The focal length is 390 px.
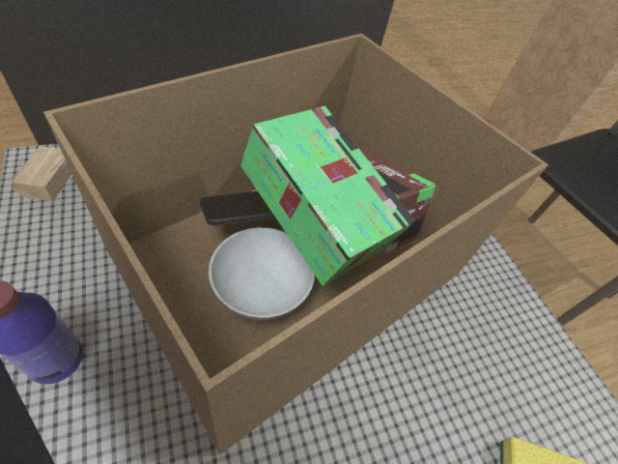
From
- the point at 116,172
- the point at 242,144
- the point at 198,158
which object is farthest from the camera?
the point at 242,144

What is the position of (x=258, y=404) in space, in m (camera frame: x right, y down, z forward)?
(-0.045, 0.152, 0.347)

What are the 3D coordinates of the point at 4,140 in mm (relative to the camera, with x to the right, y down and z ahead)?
(-1169, -350, 1507)

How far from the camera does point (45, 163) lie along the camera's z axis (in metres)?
0.568

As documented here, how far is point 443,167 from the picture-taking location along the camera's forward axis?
520mm

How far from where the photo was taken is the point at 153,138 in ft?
1.457

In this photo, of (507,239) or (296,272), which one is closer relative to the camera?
(296,272)

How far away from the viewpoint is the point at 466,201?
1.682 ft

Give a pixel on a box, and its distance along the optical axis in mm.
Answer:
[323, 191], 369 mm

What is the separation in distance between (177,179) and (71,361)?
0.786 feet

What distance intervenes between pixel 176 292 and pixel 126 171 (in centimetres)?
16.0

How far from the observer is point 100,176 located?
0.436m

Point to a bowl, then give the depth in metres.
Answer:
[260, 275], 0.531 metres

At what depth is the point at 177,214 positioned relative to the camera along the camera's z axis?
0.557 metres

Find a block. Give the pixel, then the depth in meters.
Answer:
(42, 175), 0.554 meters

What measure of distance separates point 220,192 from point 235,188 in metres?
0.025

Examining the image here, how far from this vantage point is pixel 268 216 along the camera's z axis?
1.616ft

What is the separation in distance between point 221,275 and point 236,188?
6.18 inches

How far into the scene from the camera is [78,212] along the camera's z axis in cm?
56.1
